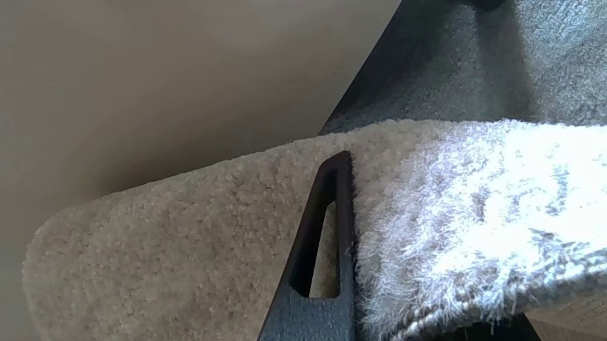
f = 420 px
Which has more distance from the camera: the surface at (x=434, y=68) or the surface at (x=41, y=150)?
[a] the surface at (x=41, y=150)
[b] the surface at (x=434, y=68)
b
